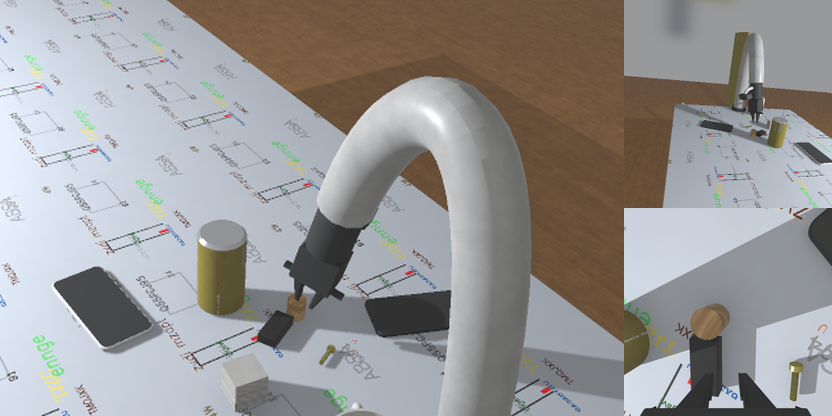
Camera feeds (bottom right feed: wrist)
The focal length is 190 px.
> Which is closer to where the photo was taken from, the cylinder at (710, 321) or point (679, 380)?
The cylinder at (710, 321).
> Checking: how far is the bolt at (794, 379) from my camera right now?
Approx. 161 mm.
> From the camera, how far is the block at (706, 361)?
Approx. 169 mm.
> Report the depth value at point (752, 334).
Approx. 172 mm.
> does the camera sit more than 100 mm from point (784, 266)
Yes.
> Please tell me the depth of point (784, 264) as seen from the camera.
Approx. 156 mm.
